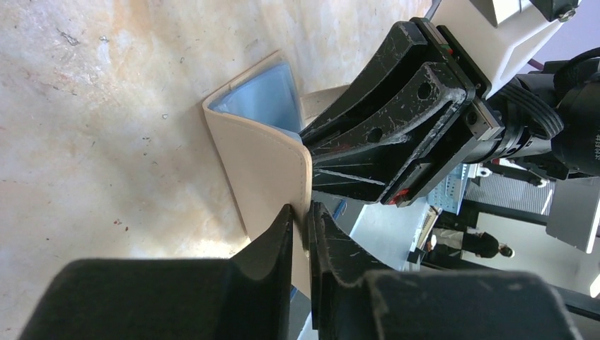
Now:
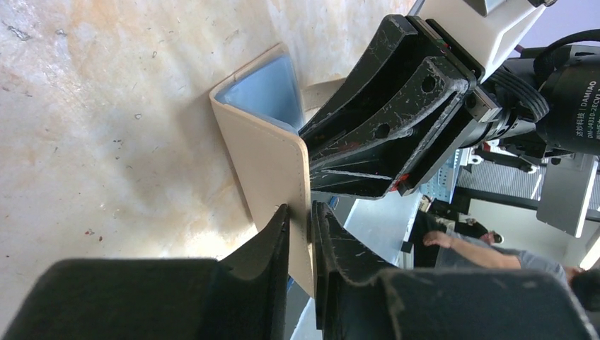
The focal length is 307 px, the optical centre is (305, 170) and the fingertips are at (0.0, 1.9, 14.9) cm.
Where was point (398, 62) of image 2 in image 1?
[404, 72]
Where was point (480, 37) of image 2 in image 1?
[490, 50]
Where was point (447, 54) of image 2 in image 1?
[449, 61]
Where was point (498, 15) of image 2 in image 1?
[510, 27]
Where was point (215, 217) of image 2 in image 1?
[230, 215]
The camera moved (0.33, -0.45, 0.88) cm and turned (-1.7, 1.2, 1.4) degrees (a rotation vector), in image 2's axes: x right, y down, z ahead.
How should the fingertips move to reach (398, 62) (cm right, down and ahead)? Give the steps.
Same point in image 1: (404, 72)
Lens distortion: small
Corrected for the turn = (404, 72) rotated by (1.7, -1.2, -1.4) degrees = (395, 60)
Parallax in x = 395 − 398 = -3 px, too small to triangulate
Estimated depth ≈ 17.2 cm
Right of the camera = (x − centre x) × depth / focal length = (398 − 305) × 17.2 / 307 = 5.2 cm
Down from the camera = (y − centre y) × depth / focal length = (62 − 170) × 17.2 / 307 = -6.1 cm
Offset = (right, down, depth) − fingertips = (5.2, -6.1, 17.2) − (0.0, 1.9, 14.9) = (5.2, -8.0, 2.3) cm
Between the fingers? no
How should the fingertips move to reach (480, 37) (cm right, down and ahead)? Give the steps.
Same point in image 1: (490, 50)
Lens distortion: small
Corrected for the turn = (490, 50) rotated by (1.7, -1.2, -1.4) degrees = (480, 36)
Parallax in y = 36 − 37 = -1 px, too small to triangulate
Estimated depth ≈ 14.7 cm
Right of the camera = (x − centre x) × depth / focal length = (480 − 305) × 14.7 / 307 = 8.4 cm
Down from the camera = (y − centre y) × depth / focal length = (37 − 170) × 14.7 / 307 = -6.4 cm
Offset = (right, down, depth) − fingertips = (8.4, -6.4, 14.7) − (0.0, 1.9, 14.9) = (8.4, -8.3, -0.2) cm
Between the fingers? no
